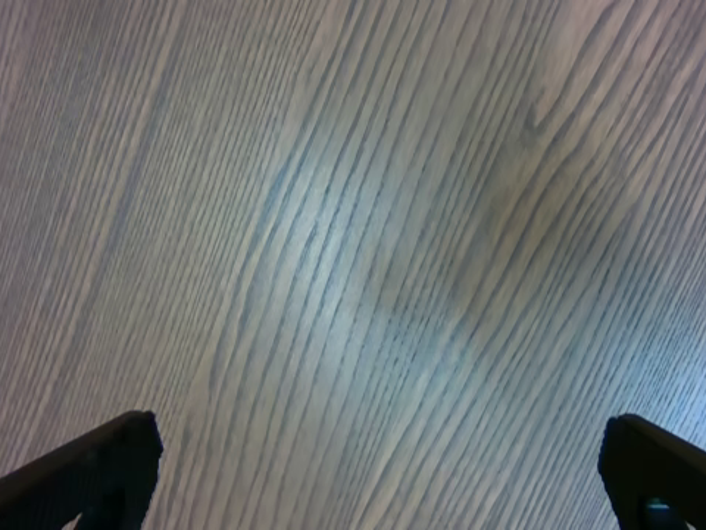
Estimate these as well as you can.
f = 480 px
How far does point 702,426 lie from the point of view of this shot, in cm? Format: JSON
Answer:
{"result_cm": 25.2}
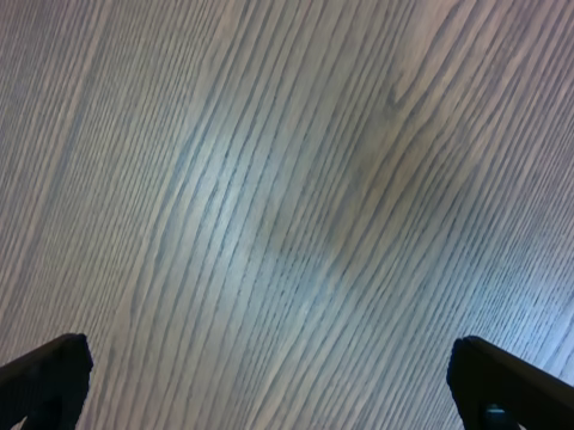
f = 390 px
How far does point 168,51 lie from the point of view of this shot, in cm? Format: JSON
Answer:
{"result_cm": 26.9}
